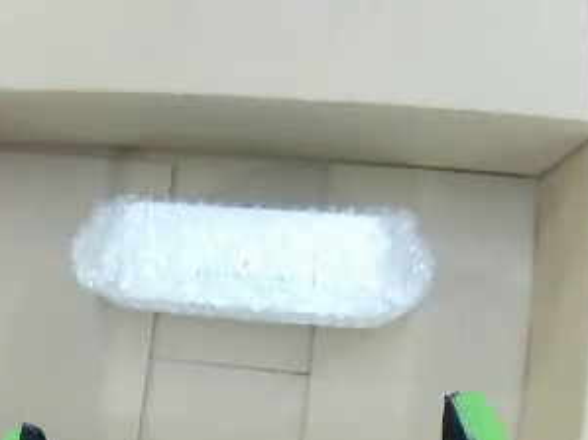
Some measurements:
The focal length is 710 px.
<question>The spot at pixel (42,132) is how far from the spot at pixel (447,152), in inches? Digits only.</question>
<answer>9.1</answer>
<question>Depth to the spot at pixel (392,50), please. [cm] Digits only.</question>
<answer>31.2</answer>
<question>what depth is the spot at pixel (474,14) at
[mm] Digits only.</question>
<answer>312</answer>
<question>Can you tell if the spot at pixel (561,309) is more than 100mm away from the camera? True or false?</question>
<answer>True.</answer>
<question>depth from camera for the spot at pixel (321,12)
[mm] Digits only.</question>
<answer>315</answer>
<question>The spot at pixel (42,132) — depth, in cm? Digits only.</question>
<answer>39.8</answer>
